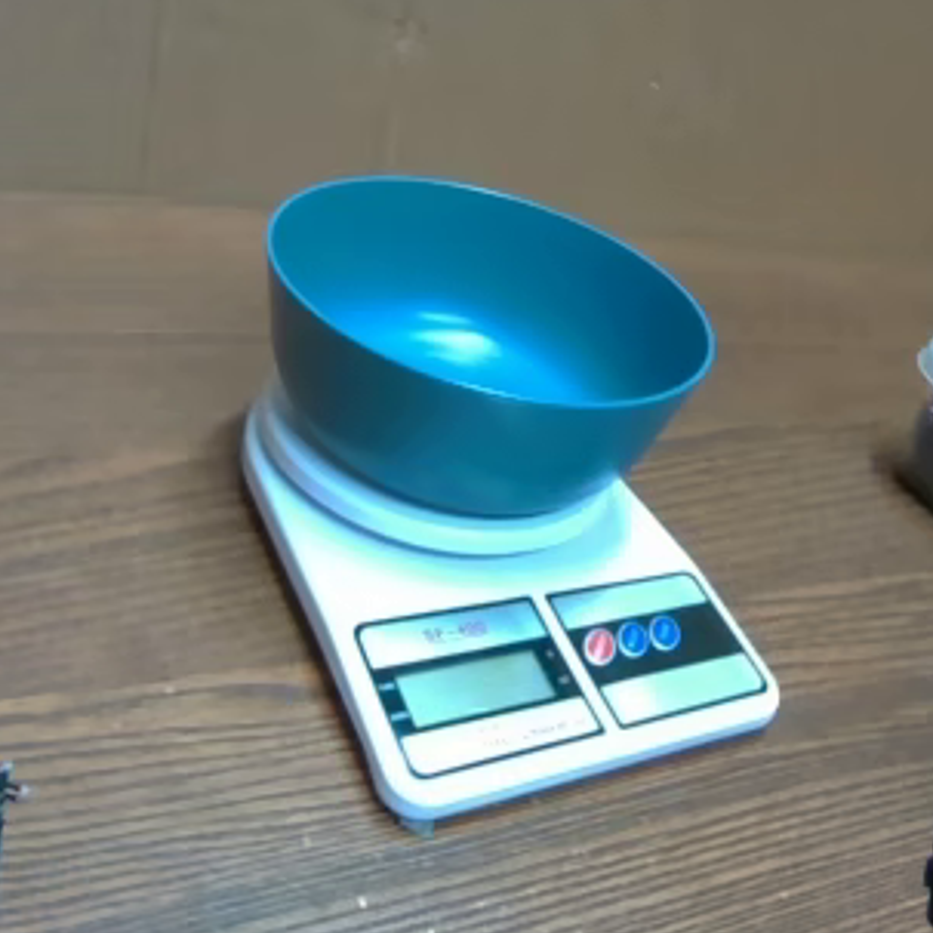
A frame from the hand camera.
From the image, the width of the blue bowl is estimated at 0.13 meters.
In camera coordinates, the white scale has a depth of 0.33 meters.
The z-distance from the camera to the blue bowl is 0.45 meters.
